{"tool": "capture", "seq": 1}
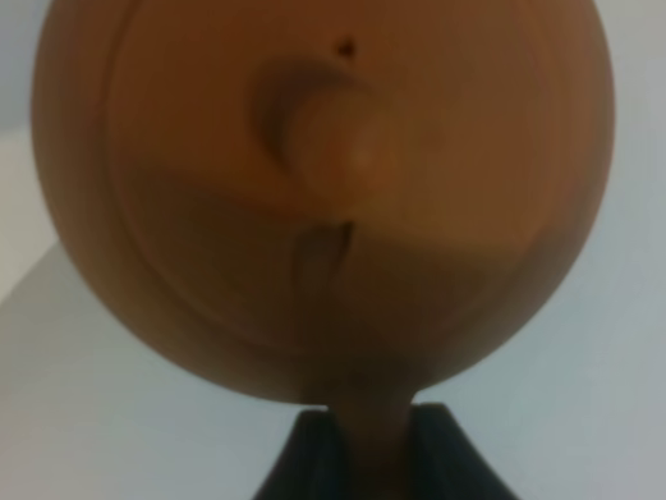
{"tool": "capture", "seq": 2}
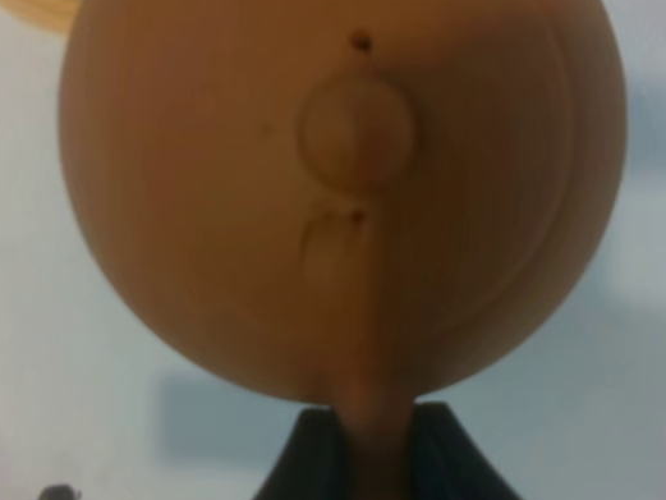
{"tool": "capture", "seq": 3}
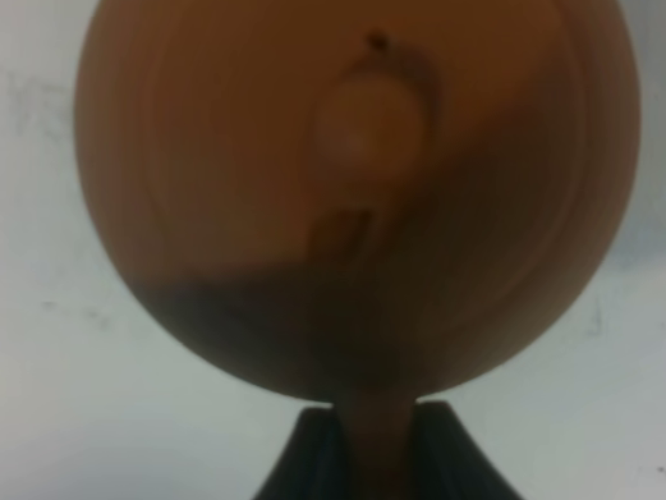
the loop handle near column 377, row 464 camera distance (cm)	11.0
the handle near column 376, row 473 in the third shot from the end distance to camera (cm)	11.0
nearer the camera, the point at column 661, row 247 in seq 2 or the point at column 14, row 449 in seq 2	point at column 14, row 449 in seq 2
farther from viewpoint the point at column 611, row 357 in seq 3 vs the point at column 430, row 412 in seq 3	point at column 611, row 357 in seq 3
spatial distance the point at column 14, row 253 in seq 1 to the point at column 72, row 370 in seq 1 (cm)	7.1
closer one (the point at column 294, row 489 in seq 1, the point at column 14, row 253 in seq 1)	point at column 294, row 489 in seq 1
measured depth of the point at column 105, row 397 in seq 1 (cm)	33.1
